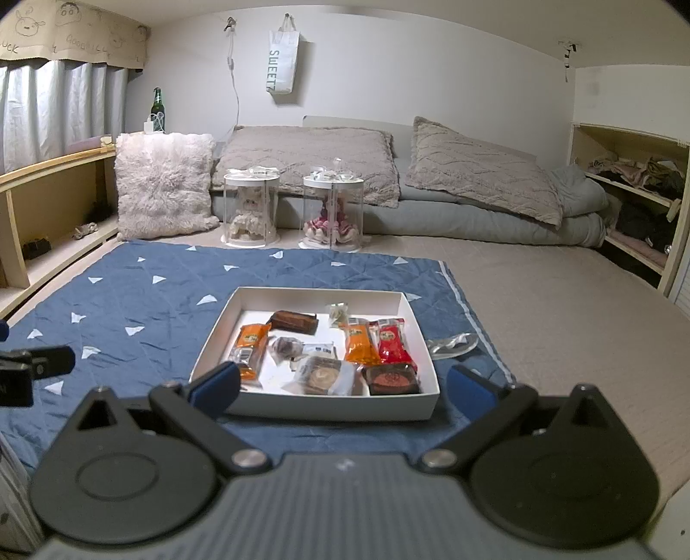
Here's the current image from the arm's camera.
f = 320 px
Input: Report the depth value at the fluffy cushion at (164, 192).
Output: 879mm
Input: Report the depth value at the orange pack at (360, 345).
Output: 478mm
Input: Report the depth value at the white shallow box at (411, 322).
Output: 545mm
Input: Report the depth value at point (203, 179).
Output: 1001mm
